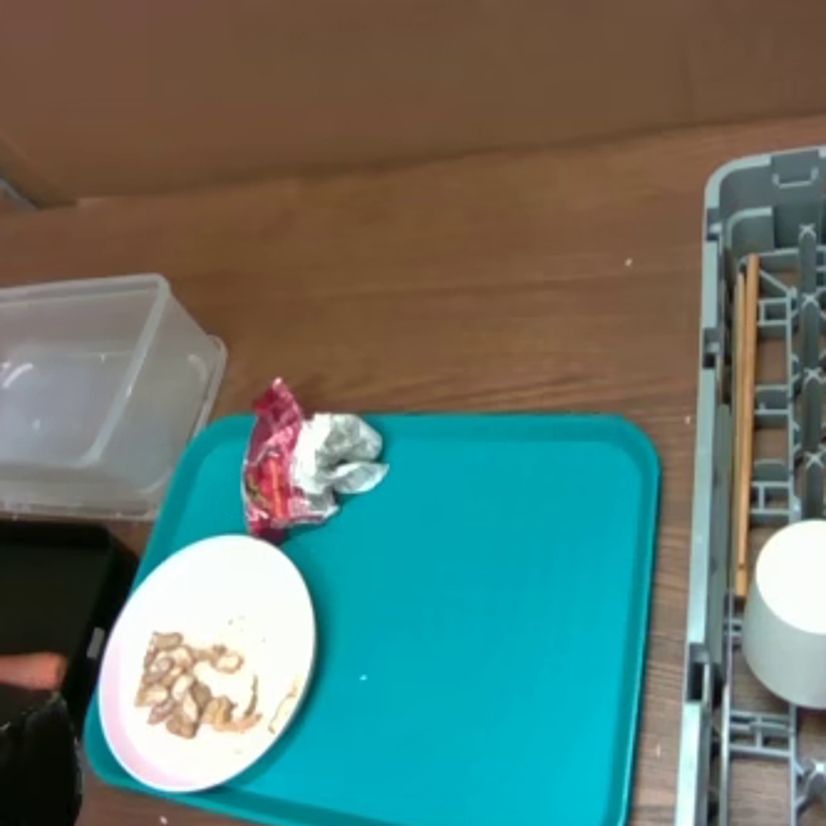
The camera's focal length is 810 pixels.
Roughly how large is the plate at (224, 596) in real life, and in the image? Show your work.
Physical span ≈ 18.5 cm
Opposite edges: (144, 783), (271, 547)
Span in pixels = √((271 − 144)² + (783 − 547)²) = 268 px
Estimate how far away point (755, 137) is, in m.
0.67
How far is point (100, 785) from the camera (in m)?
0.60
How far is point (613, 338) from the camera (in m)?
0.63
